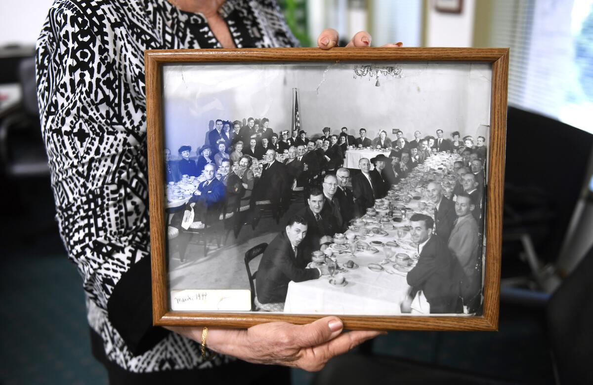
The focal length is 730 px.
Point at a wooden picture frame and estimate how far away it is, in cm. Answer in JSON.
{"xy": [328, 57], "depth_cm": 75.9}
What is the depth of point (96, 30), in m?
0.78
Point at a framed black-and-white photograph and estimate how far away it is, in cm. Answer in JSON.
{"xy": [326, 184], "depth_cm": 78.3}
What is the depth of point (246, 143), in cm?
77.9
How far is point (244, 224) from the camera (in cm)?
79.1
